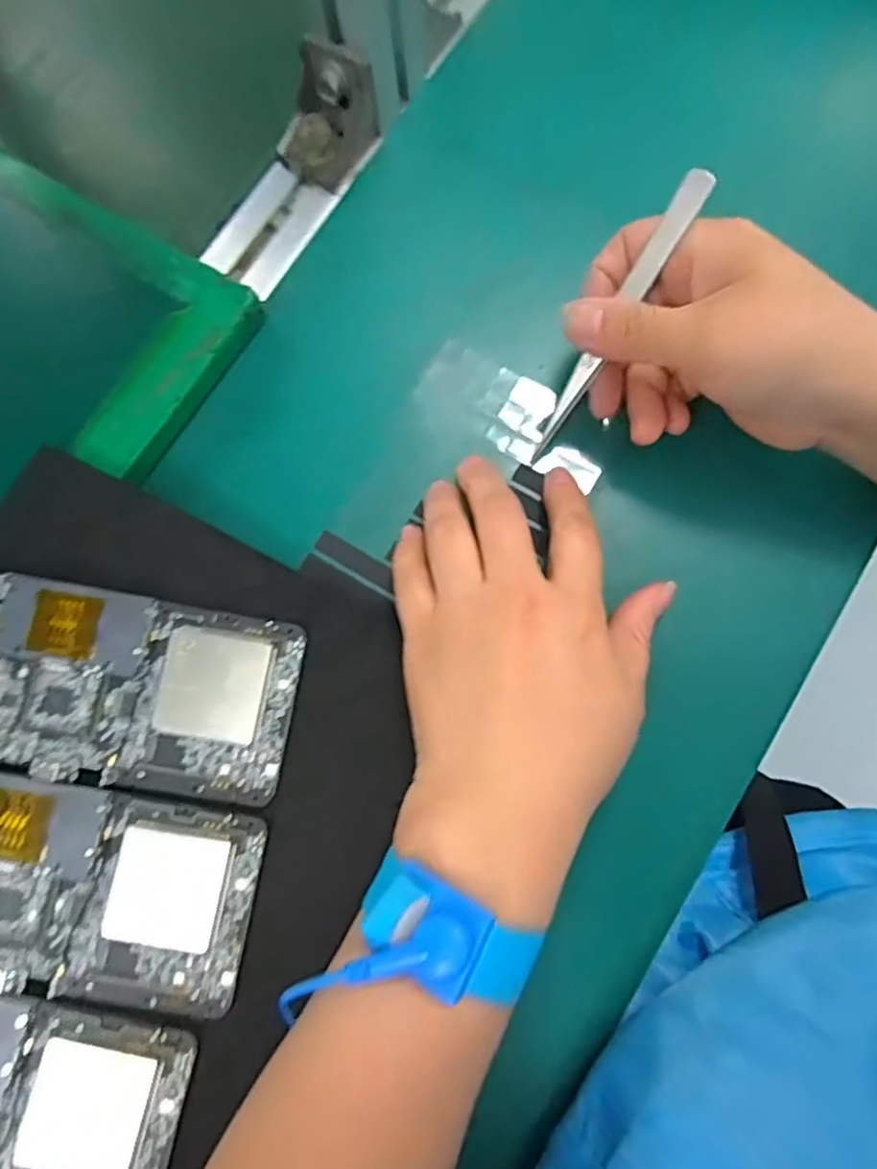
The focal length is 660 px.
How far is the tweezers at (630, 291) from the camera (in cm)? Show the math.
Edge pixels: (707, 170), (530, 464)
True span across the line of sight ≈ 13.8 cm
Span in the image = √((707 − 530)² + (464 − 170)²) = 343 px
Distance = focal length × true span ÷ span in the image = 660 × 13.8 ÷ 343 = 26.6 cm
